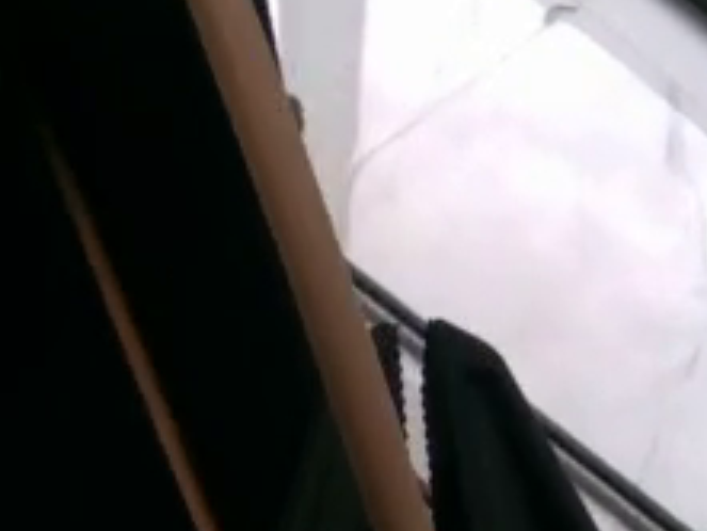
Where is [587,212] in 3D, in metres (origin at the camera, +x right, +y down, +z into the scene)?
(0.277, -0.061, 1.257)

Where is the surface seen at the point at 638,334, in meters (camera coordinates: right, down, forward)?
(0.322, 0.079, 1.185)

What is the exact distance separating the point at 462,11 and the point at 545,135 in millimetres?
212

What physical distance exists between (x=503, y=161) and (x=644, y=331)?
267mm

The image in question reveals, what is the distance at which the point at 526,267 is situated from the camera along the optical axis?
1.22 m

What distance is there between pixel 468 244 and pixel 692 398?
1.000 feet

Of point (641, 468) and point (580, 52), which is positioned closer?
point (641, 468)

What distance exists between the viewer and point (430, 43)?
1.37 metres

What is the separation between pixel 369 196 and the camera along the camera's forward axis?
1256 mm

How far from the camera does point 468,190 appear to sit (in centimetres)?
126.6

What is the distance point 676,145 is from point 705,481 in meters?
0.42

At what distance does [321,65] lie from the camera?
134.5cm

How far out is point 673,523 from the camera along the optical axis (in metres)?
1.06

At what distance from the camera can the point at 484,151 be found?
129.2cm

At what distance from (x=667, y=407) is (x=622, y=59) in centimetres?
47.0

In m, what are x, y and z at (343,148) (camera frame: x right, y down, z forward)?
(-0.011, -0.139, 1.287)

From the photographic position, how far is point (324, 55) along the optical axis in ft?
4.44

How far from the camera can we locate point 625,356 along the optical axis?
117.1 cm

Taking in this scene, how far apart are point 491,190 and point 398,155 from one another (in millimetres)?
120
